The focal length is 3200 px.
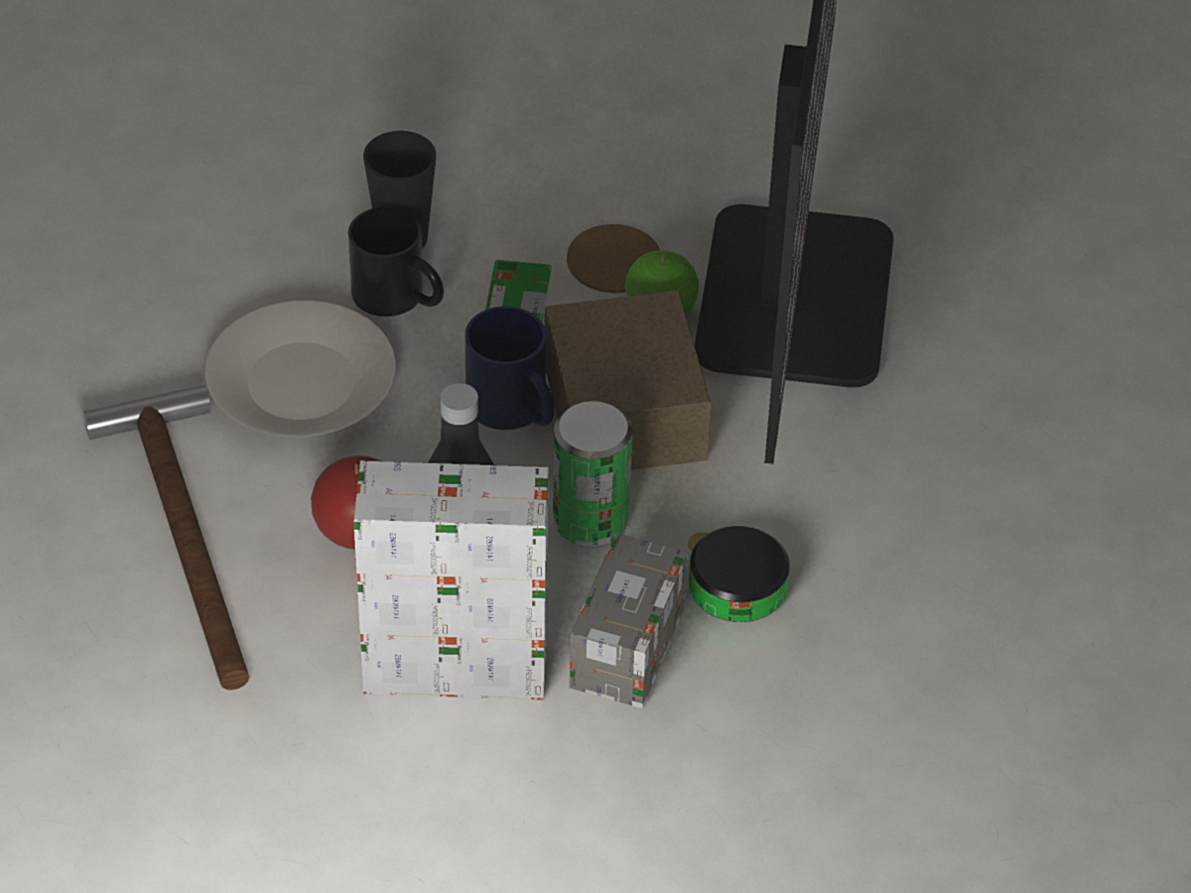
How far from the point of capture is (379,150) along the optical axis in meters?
2.968

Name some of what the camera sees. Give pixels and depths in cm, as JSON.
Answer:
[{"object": "hammer", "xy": [179, 511], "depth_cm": 275.0}, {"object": "can", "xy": [592, 473], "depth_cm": 269.0}]

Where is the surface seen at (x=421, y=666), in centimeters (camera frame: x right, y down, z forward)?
(-14.3, 18.0, 262.2)

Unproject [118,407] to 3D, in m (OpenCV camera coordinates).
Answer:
(-0.422, -0.035, 2.830)

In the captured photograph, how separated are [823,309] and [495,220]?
329mm

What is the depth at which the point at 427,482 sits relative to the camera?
8.261 feet

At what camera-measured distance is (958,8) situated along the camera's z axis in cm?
326.6

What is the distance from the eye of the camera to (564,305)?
112.49 inches

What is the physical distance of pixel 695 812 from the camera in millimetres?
2577

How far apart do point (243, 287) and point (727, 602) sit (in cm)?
59.2

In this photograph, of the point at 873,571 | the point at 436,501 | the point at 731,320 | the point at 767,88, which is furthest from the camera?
the point at 767,88

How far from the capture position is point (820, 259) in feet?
9.838

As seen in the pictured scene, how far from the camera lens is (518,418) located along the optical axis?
284.8cm

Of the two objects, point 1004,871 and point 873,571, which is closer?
point 1004,871

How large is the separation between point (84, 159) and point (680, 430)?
68.9cm

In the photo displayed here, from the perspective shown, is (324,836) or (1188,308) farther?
(1188,308)

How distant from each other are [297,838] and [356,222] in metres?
0.642

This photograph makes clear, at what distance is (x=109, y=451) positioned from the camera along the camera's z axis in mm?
2830
